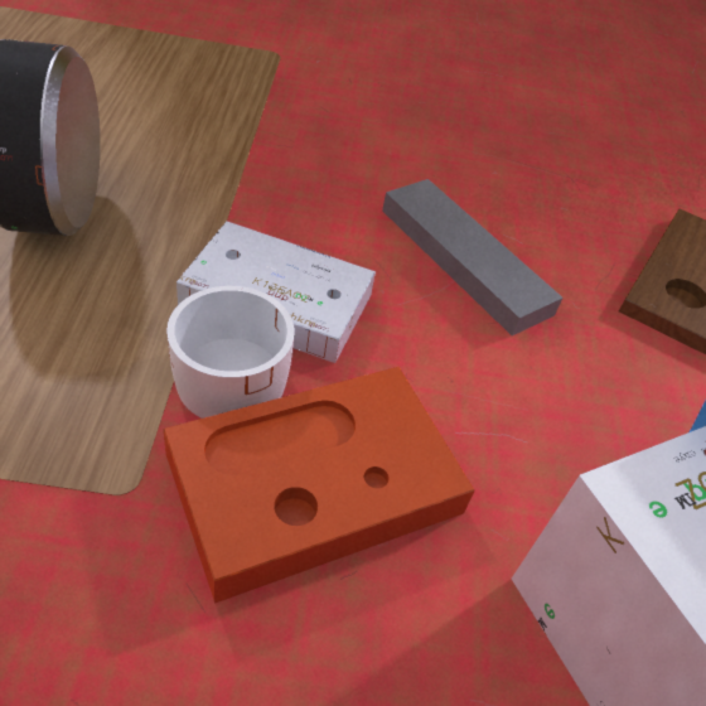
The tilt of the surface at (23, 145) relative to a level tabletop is 60°.
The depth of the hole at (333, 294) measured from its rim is 6 mm.
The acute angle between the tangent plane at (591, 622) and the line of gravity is 0°.
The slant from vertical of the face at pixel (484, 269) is 90°.
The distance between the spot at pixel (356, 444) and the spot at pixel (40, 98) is 191 mm.
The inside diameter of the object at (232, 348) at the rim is 44 mm.
